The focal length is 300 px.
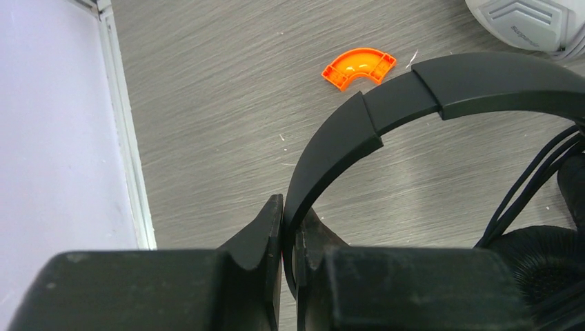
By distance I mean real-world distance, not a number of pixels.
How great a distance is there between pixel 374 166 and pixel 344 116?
27.9cm

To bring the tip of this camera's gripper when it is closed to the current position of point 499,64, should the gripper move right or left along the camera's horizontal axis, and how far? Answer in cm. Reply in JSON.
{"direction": "right", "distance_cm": 5.9}

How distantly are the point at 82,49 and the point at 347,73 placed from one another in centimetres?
49.3

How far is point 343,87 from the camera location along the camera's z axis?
1.215 ft

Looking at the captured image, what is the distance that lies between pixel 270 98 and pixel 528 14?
0.284 meters

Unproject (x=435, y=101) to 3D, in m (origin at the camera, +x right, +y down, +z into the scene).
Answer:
(0.037, -0.017, 0.077)

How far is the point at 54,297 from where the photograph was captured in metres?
0.031

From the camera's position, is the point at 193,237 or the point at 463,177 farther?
the point at 193,237

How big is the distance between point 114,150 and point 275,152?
33.4 cm

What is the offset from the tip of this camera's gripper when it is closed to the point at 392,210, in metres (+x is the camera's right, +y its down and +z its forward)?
(0.121, 0.034, 0.205)

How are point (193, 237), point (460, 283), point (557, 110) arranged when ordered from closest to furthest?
point (460, 283)
point (557, 110)
point (193, 237)

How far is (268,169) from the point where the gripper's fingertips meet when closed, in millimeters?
260

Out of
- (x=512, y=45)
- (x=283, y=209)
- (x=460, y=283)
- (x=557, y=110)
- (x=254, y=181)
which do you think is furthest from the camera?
(x=254, y=181)

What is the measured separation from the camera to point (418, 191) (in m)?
0.346

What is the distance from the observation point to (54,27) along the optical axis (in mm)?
500

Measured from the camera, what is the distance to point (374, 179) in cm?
36.3

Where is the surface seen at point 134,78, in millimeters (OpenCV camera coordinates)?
(-263, -147, 492)

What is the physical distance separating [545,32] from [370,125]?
0.940 feet

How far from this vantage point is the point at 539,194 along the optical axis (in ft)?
1.008

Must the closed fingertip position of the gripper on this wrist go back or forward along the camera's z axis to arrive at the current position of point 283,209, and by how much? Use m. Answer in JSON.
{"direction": "back", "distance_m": 0.027}

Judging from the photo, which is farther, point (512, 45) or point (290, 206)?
point (512, 45)

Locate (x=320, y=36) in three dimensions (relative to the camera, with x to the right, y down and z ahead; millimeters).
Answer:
(37, -173, 392)

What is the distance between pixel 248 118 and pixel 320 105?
0.104 meters

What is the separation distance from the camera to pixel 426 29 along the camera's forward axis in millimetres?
350

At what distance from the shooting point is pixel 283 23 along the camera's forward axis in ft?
1.346

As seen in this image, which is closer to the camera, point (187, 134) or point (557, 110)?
point (557, 110)

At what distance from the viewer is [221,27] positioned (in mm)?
442
